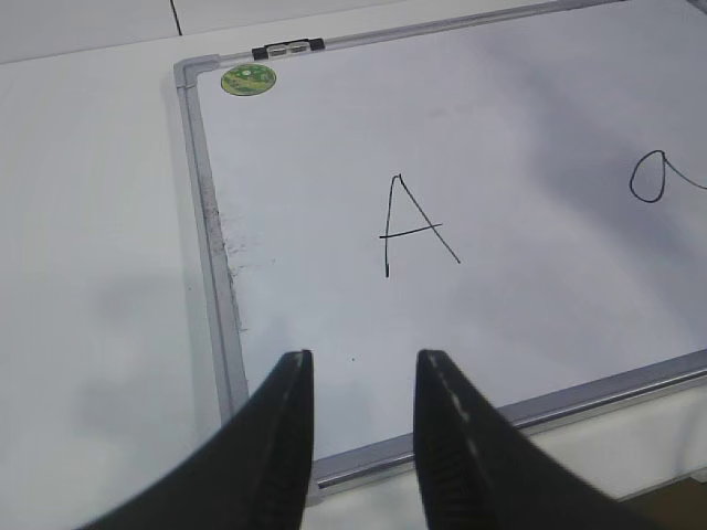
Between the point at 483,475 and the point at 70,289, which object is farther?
the point at 70,289

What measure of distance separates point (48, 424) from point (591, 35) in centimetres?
61.3

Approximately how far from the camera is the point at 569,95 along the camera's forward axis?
52.4cm

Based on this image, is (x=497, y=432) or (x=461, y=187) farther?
(x=461, y=187)

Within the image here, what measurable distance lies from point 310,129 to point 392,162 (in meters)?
0.09

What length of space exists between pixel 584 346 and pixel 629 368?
1.09 inches

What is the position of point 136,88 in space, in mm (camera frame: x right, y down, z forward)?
(-216, -157, 544)

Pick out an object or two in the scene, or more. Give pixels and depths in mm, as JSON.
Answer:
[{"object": "board", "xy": [414, 226], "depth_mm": 418}]

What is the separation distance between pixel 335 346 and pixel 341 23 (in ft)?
1.37

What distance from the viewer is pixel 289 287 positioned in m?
0.38

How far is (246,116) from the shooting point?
508 mm

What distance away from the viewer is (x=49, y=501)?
11.69 inches

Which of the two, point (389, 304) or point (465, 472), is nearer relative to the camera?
point (465, 472)

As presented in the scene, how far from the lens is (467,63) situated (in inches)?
22.12

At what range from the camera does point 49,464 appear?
1.016ft

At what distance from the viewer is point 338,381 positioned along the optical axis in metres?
0.34

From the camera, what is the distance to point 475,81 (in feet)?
1.78

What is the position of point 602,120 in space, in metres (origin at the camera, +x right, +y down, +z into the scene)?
(0.227, -0.115, 0.499)
